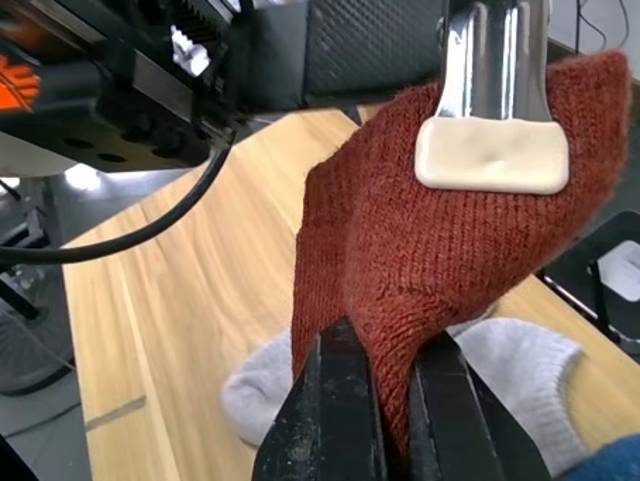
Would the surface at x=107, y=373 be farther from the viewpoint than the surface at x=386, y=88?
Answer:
yes
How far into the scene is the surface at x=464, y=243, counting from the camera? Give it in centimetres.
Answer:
7.7 cm from the camera.
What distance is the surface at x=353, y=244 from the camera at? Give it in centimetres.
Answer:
9.1 cm, roughly.
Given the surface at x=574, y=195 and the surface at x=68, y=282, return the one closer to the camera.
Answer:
That would be the surface at x=574, y=195.
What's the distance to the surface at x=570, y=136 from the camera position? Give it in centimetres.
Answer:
That's 7.9 cm.
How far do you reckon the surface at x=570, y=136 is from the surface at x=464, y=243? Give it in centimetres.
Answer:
My estimate is 2.2 cm.
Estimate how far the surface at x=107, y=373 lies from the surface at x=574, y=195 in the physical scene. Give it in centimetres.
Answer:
Just about 37.5 cm.
